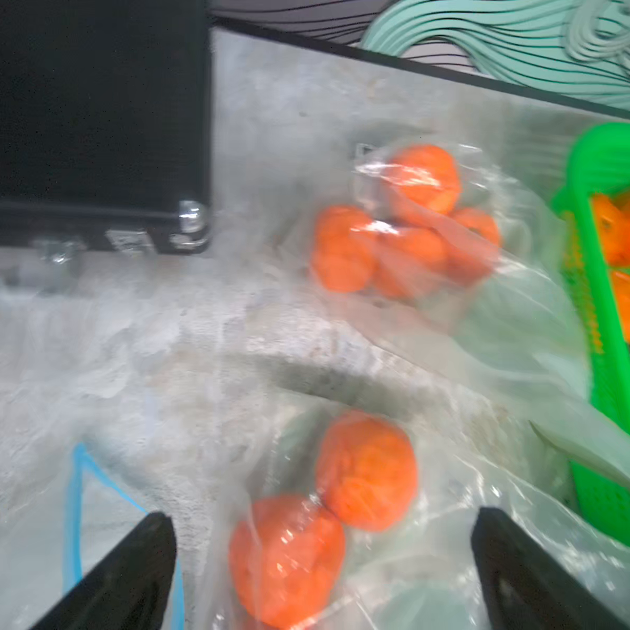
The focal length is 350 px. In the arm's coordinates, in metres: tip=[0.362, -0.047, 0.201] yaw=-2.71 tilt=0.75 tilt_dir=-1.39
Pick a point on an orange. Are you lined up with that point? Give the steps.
Orange: pixel (286, 545)
Where the gripper would land, going straight down: (269, 452)
Gap right in the picture: about 0.009 m
Gap up in the picture: about -0.048 m
Picture right, in the arm's axes = (cos(yaw), sin(yaw)) = (cos(-2.71), sin(-2.71)) = (-0.908, -0.418)
Picture up, in the arm's axes = (-sin(yaw), cos(yaw)) = (0.418, -0.908)
Move = gap right * picture right + gap up * picture up = 0.009 * (-0.908, -0.418) + (-0.048) * (0.418, -0.908) = (-0.028, 0.040) m
New position = tip + move = (0.362, -0.047) + (-0.028, 0.040) = (0.334, -0.007) m
Distance to move = sqrt((-0.028)^2 + 0.040^2) = 0.049 m
Lined up (within 0.02 m)? 0.049 >= 0.02, so no
